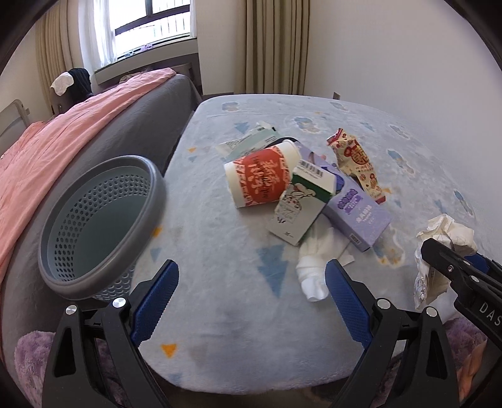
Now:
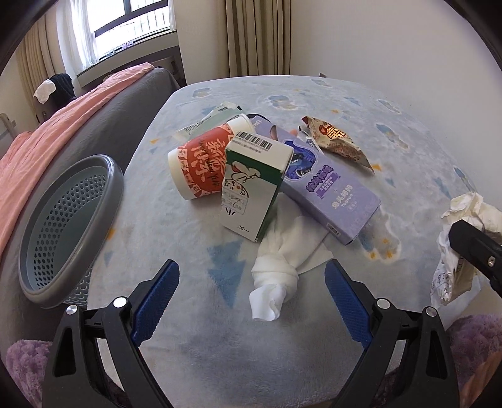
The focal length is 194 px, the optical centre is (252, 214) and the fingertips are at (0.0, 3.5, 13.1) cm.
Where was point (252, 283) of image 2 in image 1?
[295, 277]
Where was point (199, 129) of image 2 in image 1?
[241, 146]
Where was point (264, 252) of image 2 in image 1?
[305, 254]
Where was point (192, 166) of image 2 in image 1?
[249, 180]
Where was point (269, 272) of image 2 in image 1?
[312, 267]
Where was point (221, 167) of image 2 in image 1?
[273, 183]
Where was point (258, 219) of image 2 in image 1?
[304, 227]
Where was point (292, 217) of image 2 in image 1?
[325, 227]
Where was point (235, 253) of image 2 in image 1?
[279, 254]
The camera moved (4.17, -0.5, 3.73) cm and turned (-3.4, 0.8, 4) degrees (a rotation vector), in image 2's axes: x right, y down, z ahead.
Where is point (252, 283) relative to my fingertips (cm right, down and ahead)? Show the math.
Same point in image 1: (295, 277)
Lens distortion: too large to triangulate
Depth ~ 14.3 cm
Right of the camera ~ 0.0 cm
Down from the camera ~ 5.3 cm
From the fingertips = (right, down, depth) - fingertips = (0.0, 5.3, 14.3) - (0.0, 3.5, 13.1) = (0.0, 1.8, 1.2) cm
Between the fingers? no
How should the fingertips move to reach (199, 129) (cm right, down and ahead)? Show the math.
Same point in image 1: (241, 146)
Lens distortion: too large to triangulate
Depth ~ 23.0 cm
Right of the camera ~ -6.9 cm
Down from the camera ~ -11.1 cm
From the fingertips = (right, down, depth) - fingertips = (-6.9, -11.1, 23.0) - (0.0, 3.5, 13.1) = (-6.9, -14.6, 9.9) cm
Between the fingers? no
